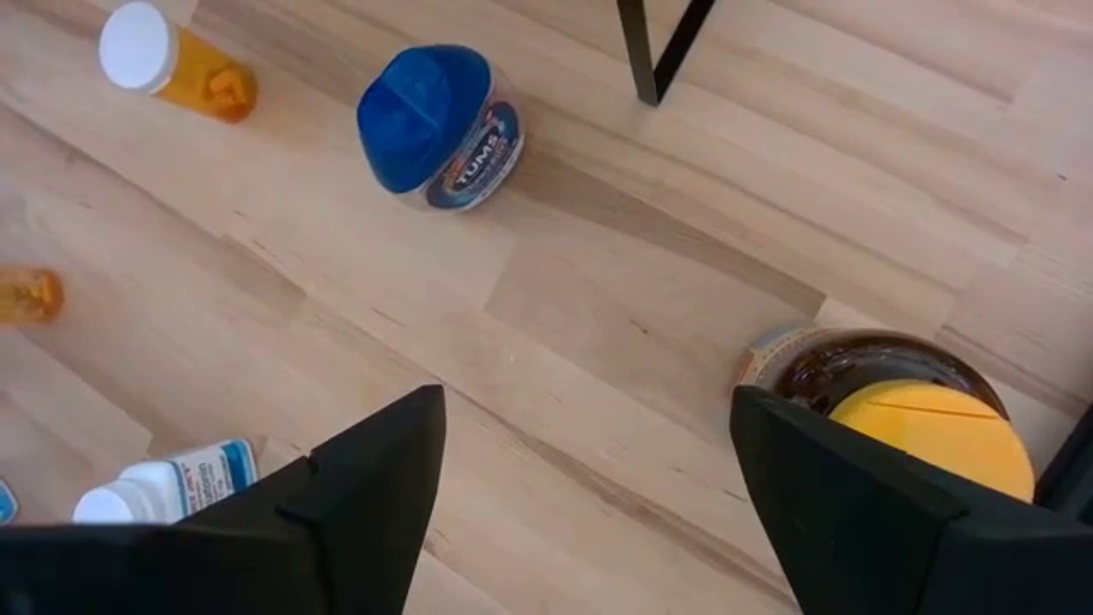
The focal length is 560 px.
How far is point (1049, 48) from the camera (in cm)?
24.8
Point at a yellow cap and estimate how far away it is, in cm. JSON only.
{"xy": [928, 419], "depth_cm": 14.2}
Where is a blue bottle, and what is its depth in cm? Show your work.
Pixel: (438, 117)
Endpoints: (387, 189), (493, 68)
Size in the image = sqrt((493 - 387)^2 + (189 - 68)^2) = 161 px
True size: about 7.0 cm
Distance from the camera = focal length * true size / size in the image = 560 * 7.0 / 161 = 24.3 cm
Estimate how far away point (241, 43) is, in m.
0.35
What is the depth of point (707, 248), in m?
0.28
